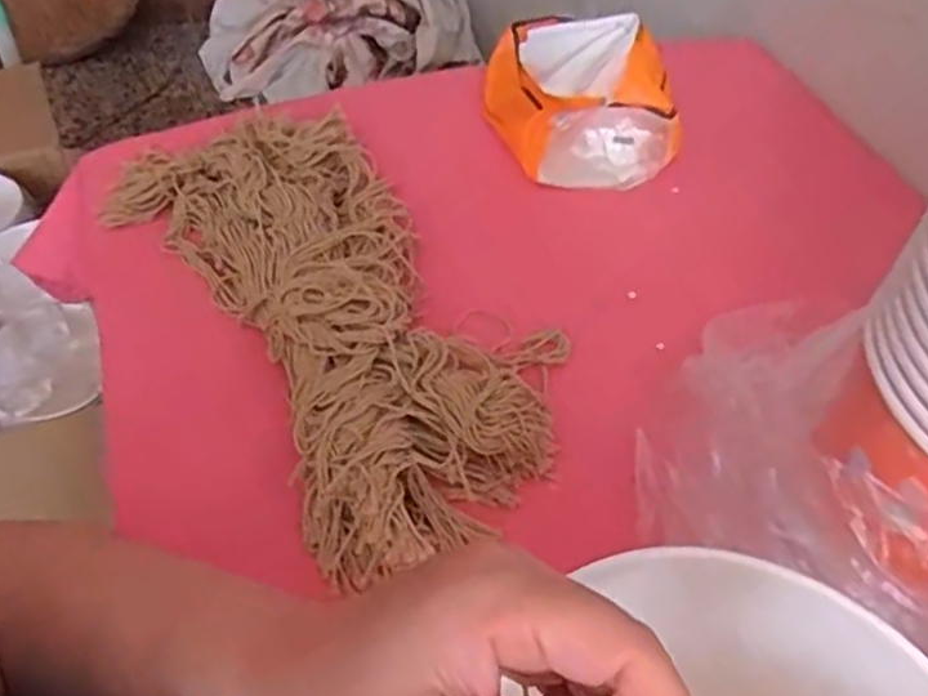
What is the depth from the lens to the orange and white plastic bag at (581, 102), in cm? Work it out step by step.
Edges: (482, 101), (674, 102)
Actual span across the view ≈ 14.6 cm
Span in the image = √((674 − 482)² + (102 − 101)²) = 192 px
Focal length ≈ 810 px
Depth = focal length × actual span / span in the image = 810 × 14.6 / 192 = 61.6 cm
